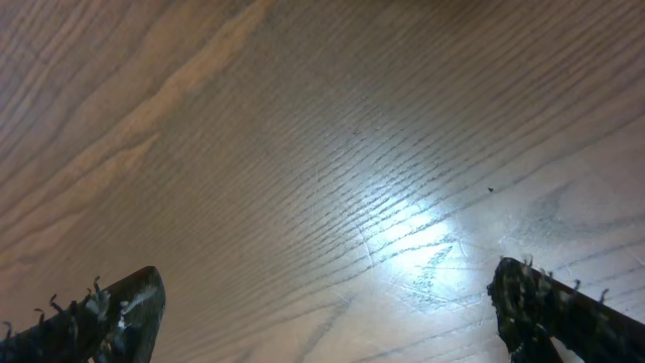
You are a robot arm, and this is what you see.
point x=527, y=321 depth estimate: 81 millimetres
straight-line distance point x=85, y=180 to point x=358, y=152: 210 millimetres
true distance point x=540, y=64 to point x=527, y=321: 146 millimetres
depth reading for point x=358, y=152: 205 millimetres
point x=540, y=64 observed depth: 170 millimetres
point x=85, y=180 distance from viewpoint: 250 millimetres
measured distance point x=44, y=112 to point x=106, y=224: 93 millimetres
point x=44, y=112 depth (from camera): 233 millimetres
